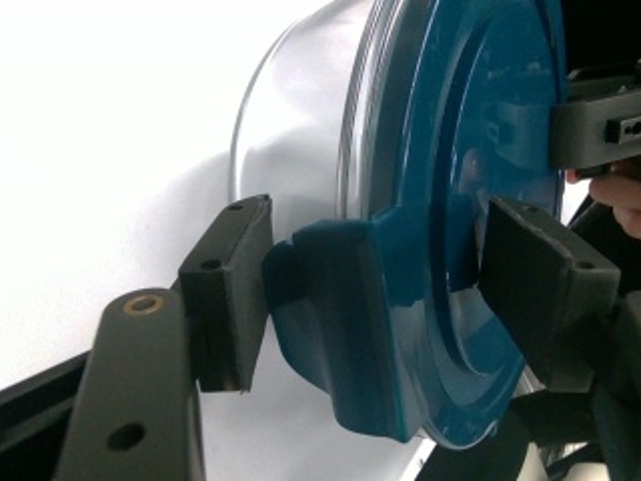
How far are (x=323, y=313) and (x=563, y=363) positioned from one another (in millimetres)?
47

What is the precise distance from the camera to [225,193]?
0.169 metres

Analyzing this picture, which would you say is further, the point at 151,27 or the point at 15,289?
the point at 151,27

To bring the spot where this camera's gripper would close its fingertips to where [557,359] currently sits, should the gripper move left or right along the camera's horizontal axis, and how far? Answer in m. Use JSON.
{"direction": "right", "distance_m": 0.033}

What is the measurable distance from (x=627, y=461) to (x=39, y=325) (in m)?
0.134

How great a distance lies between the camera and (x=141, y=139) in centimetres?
15.5

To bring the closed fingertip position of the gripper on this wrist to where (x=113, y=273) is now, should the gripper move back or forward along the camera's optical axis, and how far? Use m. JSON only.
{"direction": "forward", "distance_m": 0.029}

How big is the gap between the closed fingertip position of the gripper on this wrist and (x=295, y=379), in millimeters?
83

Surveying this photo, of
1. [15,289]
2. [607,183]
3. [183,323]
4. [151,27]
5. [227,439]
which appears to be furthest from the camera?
[607,183]

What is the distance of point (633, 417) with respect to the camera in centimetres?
6.1

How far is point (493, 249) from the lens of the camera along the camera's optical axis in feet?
0.337

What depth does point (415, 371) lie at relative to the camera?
9.1 centimetres

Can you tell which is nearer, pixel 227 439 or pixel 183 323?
pixel 183 323

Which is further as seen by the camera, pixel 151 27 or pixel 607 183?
pixel 607 183

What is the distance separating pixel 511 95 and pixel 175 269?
12.1 centimetres

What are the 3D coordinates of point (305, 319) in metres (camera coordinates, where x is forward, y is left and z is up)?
(0.097, 0.003, -0.018)

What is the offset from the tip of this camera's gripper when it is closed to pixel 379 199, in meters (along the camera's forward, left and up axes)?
(-0.021, 0.000, 0.004)

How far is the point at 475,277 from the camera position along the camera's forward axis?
4.61 inches

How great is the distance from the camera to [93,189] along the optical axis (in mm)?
140

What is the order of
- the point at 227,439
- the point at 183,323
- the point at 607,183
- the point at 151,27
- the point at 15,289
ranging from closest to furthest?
1. the point at 183,323
2. the point at 15,289
3. the point at 227,439
4. the point at 151,27
5. the point at 607,183

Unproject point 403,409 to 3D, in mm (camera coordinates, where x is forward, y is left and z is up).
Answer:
(87, -17, -35)

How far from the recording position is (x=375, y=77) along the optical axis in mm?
88

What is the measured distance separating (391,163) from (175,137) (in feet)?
0.349

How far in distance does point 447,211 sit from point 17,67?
136 mm

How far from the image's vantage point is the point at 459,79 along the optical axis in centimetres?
9.8

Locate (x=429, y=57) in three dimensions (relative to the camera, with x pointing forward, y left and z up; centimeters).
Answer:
(8.6, -2.2, 3.7)

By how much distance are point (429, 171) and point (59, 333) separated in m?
0.107
